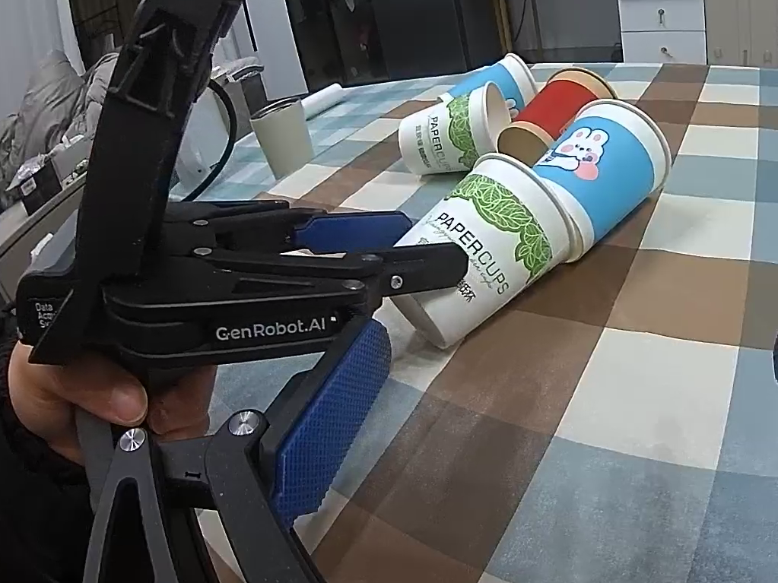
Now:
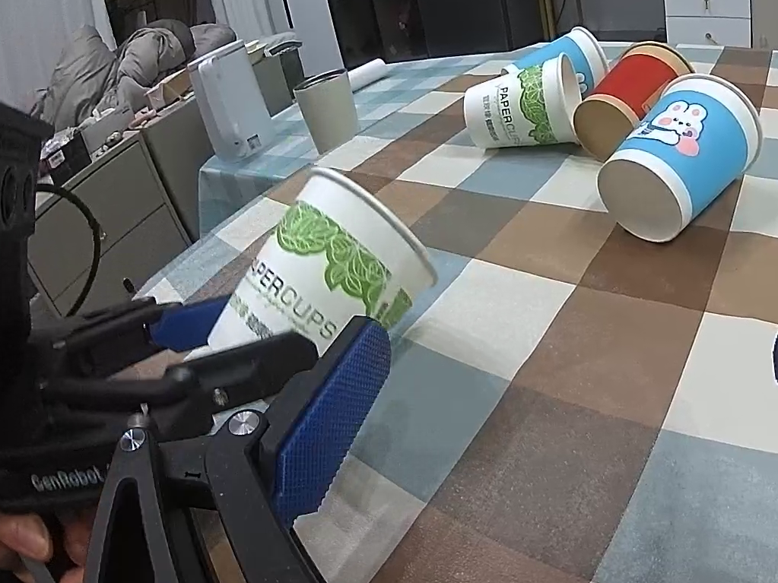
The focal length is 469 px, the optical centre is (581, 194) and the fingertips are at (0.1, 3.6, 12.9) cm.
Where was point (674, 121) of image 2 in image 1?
[576, 148]
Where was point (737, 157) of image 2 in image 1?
[642, 178]
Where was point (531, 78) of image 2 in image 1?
[459, 107]
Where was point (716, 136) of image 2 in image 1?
[617, 159]
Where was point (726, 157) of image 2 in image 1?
[629, 179]
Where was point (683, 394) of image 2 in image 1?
[577, 404]
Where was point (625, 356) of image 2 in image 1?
[526, 369]
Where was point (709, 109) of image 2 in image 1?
[611, 133]
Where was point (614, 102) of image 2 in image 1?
[532, 128]
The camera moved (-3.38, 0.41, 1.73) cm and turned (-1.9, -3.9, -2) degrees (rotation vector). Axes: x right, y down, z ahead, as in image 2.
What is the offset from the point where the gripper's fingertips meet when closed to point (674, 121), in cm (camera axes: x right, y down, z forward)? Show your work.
Match in image 1: (576, 148)
Lens distortion: small
With the camera's turn undone = (576, 148) rotated by (1.9, 3.9, 2) degrees = (610, 133)
Disparity in x = 610 − 674 = -64 px
Pixels from centre = 610 − 581 = 29 px
Depth = (focal length × move right − pixels from centre × move ahead) / disparity = (469 × (-3.38) − 29 × 1.73) / (-64) = (-1585.22 − 50.17) / (-64) = -1635.39 / (-64) = 25.6 cm
Right of the camera ≈ 5.2 cm
Down from the camera ≈ -4.1 cm
Offset = (right, down, depth) − fingertips = (5.2, -4.1, 25.6) − (0.1, 3.6, 12.9) = (5.1, -7.7, 12.7) cm
If I closed now, would that point be between the fingertips? no
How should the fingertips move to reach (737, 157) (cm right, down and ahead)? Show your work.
Match in image 1: (642, 178)
Lens distortion: too large to triangulate
Depth ≈ 26.5 cm
Right of the camera ≈ 9.2 cm
Down from the camera ≈ -2.2 cm
Offset = (right, down, depth) − fingertips = (9.2, -2.2, 26.5) − (0.1, 3.6, 12.9) = (9.1, -5.8, 13.6) cm
If I closed now, would that point be between the fingertips? no
